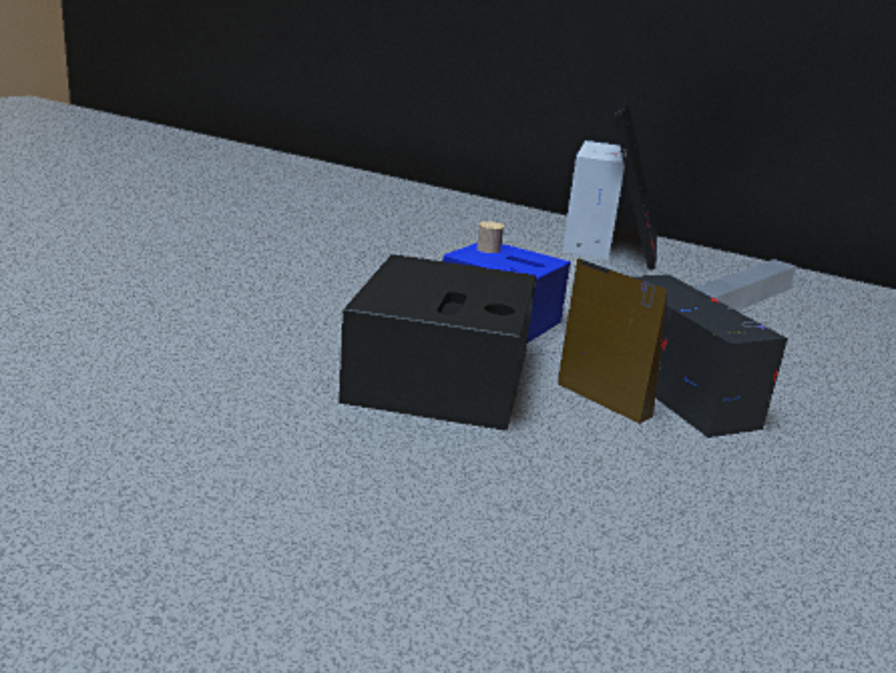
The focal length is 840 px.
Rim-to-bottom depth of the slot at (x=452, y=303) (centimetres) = 0.6
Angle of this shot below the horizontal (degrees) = 22
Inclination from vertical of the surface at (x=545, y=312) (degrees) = 0
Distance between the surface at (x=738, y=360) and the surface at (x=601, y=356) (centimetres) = 7.4
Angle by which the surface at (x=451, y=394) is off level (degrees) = 90
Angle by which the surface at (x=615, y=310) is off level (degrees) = 90
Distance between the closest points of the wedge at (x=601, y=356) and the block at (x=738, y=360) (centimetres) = 1.6
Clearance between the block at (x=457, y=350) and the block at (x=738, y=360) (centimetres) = 5.2
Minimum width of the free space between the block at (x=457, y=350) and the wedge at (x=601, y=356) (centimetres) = 2.2
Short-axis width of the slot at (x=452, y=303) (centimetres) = 1.2
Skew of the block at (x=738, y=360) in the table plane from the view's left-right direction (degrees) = 67
